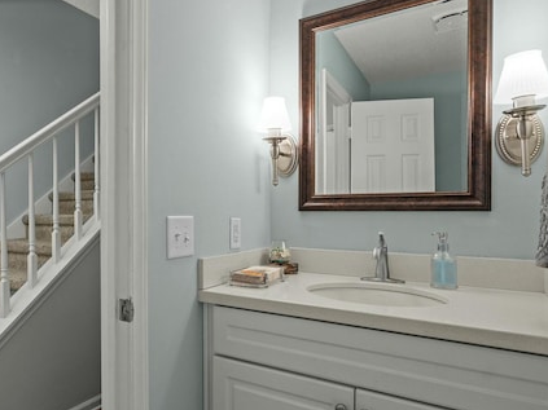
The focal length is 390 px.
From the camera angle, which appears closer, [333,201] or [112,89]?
[112,89]

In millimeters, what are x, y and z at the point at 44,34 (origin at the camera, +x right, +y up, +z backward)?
(-1927, 1438, -3101)

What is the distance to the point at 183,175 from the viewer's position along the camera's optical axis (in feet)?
4.01

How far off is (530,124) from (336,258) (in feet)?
2.58

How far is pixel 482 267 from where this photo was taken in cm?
146

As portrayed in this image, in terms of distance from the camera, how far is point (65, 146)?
330cm

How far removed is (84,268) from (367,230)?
1571 millimetres

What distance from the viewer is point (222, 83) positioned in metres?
1.43

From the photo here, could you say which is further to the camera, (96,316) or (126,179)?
(96,316)

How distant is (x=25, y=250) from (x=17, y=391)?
100cm

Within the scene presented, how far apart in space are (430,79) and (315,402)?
47.8 inches

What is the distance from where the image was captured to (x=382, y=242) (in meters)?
1.54

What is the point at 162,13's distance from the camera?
45.0 inches

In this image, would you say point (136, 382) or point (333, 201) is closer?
point (136, 382)

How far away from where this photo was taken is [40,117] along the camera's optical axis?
10.1ft

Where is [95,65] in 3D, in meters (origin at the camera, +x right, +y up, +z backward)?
(-1.71, 1.33, -3.57)

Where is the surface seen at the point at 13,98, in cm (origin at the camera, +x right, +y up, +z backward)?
(-204, 83, -284)

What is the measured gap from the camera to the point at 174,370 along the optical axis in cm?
118

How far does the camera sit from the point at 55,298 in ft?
6.51

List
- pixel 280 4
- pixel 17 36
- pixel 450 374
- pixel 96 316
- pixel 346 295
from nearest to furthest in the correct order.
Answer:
pixel 450 374 → pixel 346 295 → pixel 280 4 → pixel 96 316 → pixel 17 36

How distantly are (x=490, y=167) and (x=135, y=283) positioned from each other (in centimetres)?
125

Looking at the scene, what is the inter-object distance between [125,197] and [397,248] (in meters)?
1.06

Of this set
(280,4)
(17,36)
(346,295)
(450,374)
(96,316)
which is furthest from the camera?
(17,36)
